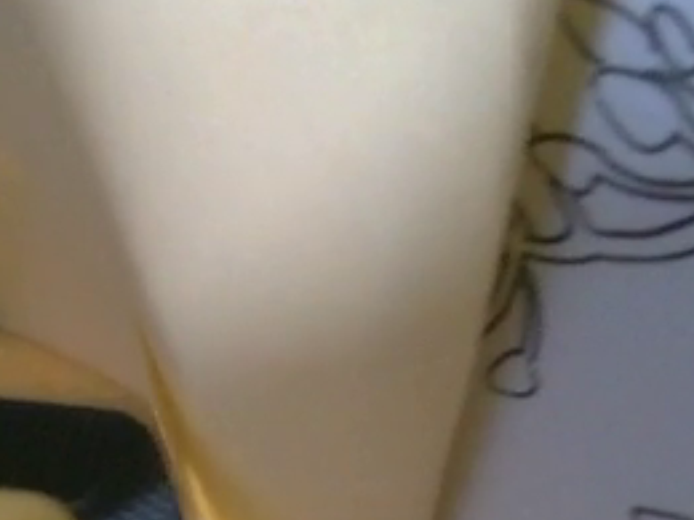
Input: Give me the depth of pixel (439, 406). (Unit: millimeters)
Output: 67 mm
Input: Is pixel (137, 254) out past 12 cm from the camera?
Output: no
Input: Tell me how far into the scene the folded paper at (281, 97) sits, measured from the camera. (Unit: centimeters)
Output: 6.9 cm
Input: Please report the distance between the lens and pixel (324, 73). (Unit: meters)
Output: 0.066 m
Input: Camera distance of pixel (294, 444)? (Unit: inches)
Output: 3.1 in
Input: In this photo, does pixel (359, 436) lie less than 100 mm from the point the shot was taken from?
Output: yes
